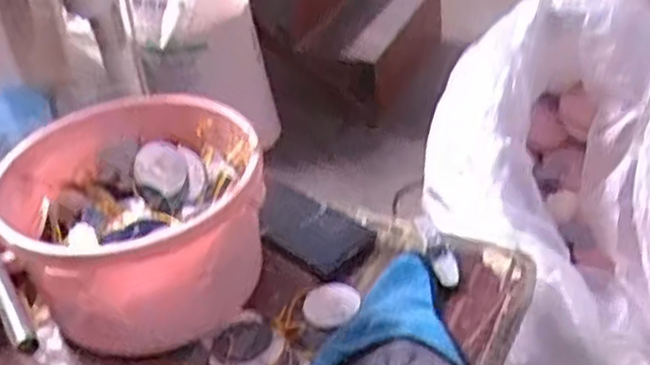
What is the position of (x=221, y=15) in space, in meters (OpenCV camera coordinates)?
(-0.255, -0.412, 1.887)

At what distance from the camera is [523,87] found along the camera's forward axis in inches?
32.21

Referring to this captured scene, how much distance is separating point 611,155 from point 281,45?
4.080 ft

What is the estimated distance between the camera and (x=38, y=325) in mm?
703

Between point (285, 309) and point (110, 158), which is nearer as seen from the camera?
point (285, 309)

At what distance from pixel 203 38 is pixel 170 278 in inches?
52.90

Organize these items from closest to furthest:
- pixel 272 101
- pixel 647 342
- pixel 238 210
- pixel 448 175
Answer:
pixel 238 210 → pixel 647 342 → pixel 448 175 → pixel 272 101

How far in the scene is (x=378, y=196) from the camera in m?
1.864

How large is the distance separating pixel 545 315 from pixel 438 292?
0.117m

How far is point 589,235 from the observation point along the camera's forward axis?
85.4 cm

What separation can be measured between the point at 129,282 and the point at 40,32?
415 millimetres

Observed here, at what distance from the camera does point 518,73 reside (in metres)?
0.808

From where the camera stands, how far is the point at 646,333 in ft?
2.363

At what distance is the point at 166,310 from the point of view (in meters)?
0.627

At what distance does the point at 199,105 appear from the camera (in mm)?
709

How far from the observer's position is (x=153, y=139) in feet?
2.402

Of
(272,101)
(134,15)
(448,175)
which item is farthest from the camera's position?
(272,101)

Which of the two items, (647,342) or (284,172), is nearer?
(647,342)

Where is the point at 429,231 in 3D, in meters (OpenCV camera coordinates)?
(0.099, 0.046, 0.730)

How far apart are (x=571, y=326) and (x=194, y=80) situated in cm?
140.2

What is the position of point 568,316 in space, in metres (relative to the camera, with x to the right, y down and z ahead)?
(0.222, 0.122, 0.698)

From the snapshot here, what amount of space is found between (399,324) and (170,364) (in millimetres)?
197
